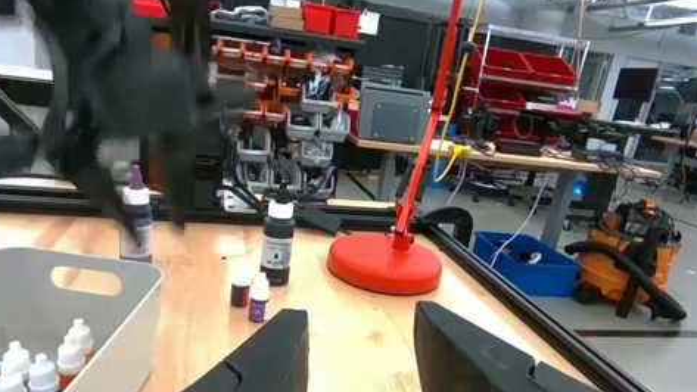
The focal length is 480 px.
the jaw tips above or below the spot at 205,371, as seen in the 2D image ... Above.
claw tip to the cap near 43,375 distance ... 264 mm.
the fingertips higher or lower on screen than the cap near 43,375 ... Higher.
